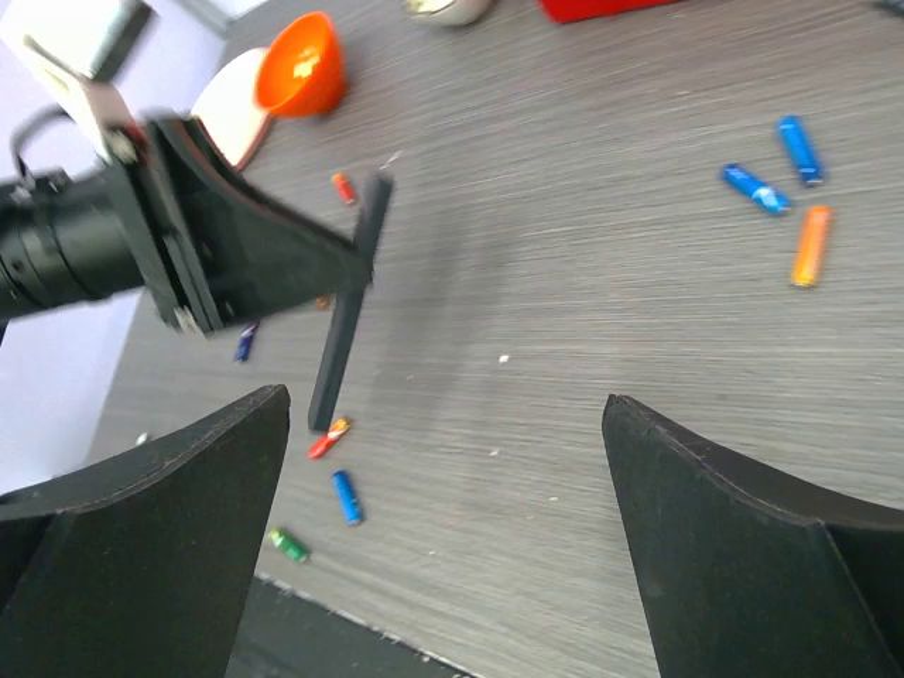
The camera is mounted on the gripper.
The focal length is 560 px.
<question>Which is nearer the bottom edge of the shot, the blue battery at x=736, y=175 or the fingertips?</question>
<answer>the fingertips</answer>
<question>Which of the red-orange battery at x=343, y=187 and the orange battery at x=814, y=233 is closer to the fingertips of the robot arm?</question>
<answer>orange battery</answer>
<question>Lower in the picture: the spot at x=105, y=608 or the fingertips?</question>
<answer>the spot at x=105, y=608</answer>
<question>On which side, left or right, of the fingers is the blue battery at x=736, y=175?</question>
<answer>right</answer>
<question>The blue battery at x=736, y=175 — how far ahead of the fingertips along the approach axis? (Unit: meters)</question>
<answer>0.182</answer>
